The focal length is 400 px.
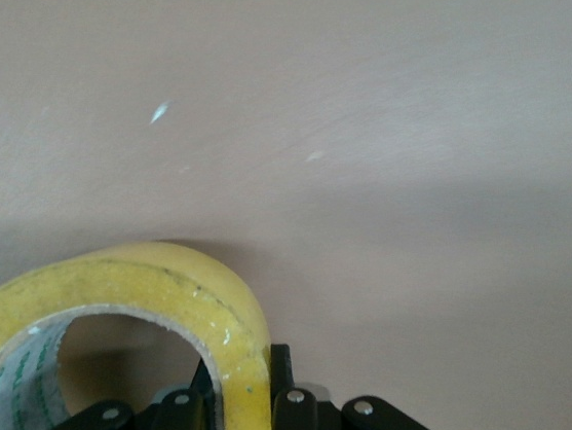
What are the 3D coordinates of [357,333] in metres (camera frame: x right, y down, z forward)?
(0.034, 0.056, 0.187)

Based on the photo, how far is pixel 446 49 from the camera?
184 mm

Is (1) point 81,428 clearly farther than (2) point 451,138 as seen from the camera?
No

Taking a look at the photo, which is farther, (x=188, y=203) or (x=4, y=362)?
(x=188, y=203)

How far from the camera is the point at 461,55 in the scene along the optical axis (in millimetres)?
185

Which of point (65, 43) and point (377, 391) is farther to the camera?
point (377, 391)

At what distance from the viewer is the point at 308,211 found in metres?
0.181

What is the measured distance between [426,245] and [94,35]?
0.174 m

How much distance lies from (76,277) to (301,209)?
0.097m

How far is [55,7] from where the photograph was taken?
0.534 ft

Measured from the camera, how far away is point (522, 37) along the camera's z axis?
0.617 feet

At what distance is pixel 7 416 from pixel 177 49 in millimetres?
153

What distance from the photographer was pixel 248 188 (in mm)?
177

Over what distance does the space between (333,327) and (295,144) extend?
86 mm

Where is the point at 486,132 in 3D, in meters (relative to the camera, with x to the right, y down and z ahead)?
(0.094, -0.039, 0.189)

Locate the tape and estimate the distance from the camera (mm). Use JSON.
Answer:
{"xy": [126, 333], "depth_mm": 180}

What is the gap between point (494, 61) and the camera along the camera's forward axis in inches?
7.37

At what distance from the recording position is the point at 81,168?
16.8 cm
